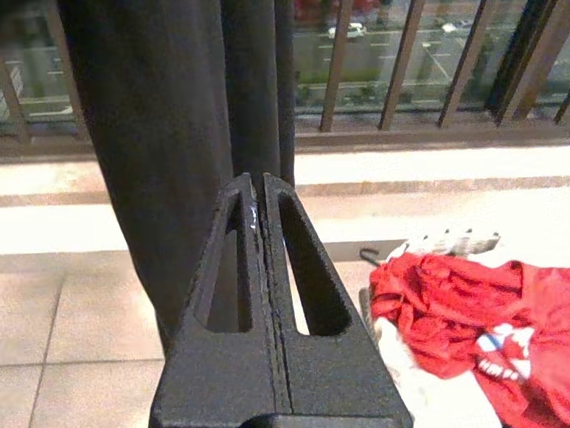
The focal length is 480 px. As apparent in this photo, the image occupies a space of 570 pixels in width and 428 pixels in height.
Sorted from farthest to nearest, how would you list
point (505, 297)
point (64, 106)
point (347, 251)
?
point (347, 251) → point (64, 106) → point (505, 297)

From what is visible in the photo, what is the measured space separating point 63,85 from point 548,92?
996 millimetres

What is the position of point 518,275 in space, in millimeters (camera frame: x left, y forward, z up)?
(-335, 766, -89)

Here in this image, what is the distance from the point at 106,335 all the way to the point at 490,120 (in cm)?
92.9

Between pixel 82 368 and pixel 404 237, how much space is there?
77.5cm

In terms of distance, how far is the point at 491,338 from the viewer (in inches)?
26.11

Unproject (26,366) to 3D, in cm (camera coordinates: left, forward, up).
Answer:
(51.7, 91.6, -30.7)

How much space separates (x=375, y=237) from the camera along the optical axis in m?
1.186

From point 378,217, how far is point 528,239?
13.94 inches

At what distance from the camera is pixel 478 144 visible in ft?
3.631

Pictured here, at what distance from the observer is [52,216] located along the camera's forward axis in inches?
38.97

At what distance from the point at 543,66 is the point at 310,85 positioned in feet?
1.481

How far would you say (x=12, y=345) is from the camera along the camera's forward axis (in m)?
0.939

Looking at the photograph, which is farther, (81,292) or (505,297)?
(81,292)

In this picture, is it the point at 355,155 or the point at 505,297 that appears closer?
the point at 505,297

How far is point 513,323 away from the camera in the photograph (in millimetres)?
674

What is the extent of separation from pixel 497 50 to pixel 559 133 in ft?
0.779

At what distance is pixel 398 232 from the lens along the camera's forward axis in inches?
46.64

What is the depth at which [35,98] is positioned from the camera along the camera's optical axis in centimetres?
91.0

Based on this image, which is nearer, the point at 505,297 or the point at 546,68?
the point at 505,297

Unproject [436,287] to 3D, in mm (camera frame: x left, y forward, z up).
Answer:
(-200, 695, -98)

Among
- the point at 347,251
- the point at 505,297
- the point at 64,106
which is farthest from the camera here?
the point at 347,251

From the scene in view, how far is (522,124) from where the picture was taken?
1.106 metres
